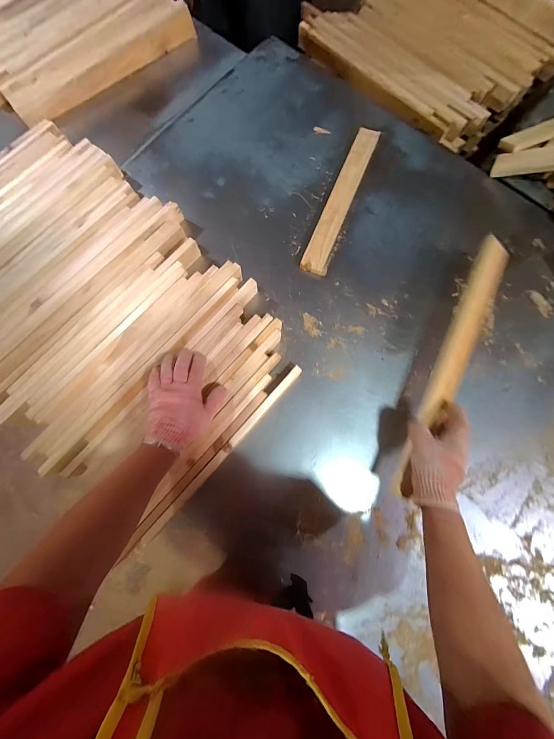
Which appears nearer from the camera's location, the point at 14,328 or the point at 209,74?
the point at 14,328

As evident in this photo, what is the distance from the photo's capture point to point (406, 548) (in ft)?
1.692

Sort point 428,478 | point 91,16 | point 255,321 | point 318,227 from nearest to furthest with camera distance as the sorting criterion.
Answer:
1. point 428,478
2. point 255,321
3. point 318,227
4. point 91,16

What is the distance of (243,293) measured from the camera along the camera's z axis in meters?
0.560

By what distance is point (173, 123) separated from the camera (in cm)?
70.3

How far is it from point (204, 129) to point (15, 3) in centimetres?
57.5

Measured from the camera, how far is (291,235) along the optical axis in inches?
25.12

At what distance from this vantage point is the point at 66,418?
20.87 inches

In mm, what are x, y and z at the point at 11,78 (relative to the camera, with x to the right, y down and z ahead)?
(-656, -717, 686)

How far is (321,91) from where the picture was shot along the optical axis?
2.378 feet

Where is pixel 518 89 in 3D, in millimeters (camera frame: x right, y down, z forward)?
(670, -779, 773)

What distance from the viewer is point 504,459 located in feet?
1.803

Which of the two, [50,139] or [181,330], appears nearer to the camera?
[181,330]

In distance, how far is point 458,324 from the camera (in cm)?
51.1

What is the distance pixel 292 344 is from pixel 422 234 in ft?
1.329

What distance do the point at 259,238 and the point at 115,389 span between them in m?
0.447

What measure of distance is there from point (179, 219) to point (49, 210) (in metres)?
0.281

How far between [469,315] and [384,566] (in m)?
0.488

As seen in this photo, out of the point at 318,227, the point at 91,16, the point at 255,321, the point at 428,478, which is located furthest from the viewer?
the point at 91,16

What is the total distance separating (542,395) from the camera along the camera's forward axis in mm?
574

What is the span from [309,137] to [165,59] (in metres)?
0.475

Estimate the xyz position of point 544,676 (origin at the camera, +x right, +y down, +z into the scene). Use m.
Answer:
(0.467, 0.536, 0.485)

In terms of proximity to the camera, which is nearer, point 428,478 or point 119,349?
point 428,478
